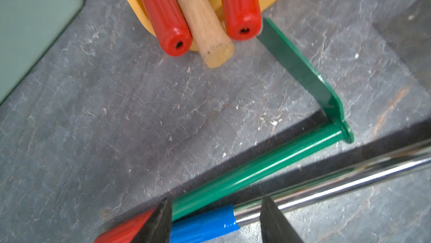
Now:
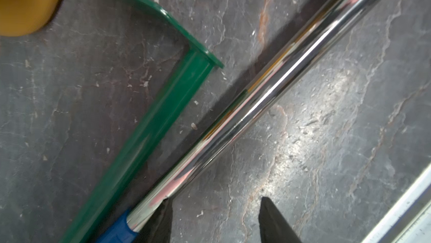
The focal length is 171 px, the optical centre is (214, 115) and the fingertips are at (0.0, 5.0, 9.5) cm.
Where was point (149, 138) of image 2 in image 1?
[273, 164]
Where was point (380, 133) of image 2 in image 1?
out of view
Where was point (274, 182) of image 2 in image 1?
[346, 233]
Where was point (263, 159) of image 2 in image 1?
[344, 213]
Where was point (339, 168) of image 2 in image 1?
out of view
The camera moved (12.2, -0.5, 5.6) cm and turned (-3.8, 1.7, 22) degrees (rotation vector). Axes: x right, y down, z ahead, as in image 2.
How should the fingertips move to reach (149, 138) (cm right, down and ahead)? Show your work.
Same point in image 1: (273, 164)
Lens distortion: small
Without the rotation = (273, 164) rotated by (3.8, -1.7, -22) degrees = (278, 128)
Shift in x = 278 - 149 = 129 px
Pixels from centre = 278 - 214 = 64 px
Depth = (focal length * move right - pixels from centre * move ahead) / shift = (171 * 12.2 - 64 * 5.6) / 129 = (2086.2 - 358.4) / 129 = 1727.8 / 129 = 13.4 cm
Right of the camera = (x - centre x) * depth / focal length = (149 - 214) * 13.4 / 171 = -5.1 cm
Down from the camera = (y - centre y) * depth / focal length = (138 - 115) * 13.4 / 171 = 1.8 cm
Offset = (right, down, depth) - fingertips = (-5.1, 1.8, 13.4) - (0.0, 5.0, 9.5) = (-5.1, -3.2, 3.9) cm
Is that point where the fingertips would close? no
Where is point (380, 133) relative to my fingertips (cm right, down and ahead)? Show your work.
Same point in image 1: out of view, so can't triangulate
Estimated depth ≈ 12.5 cm
Right of the camera = (x - centre x) * depth / focal length = (380 - 214) * 12.5 / 171 = 12.1 cm
Down from the camera = (y - centre y) * depth / focal length = (133 - 115) * 12.5 / 171 = 1.3 cm
Offset = (right, down, depth) - fingertips = (12.1, 1.3, 12.5) - (0.0, 5.0, 9.5) = (12.1, -3.7, 3.0) cm
Is that point where the fingertips would close? no
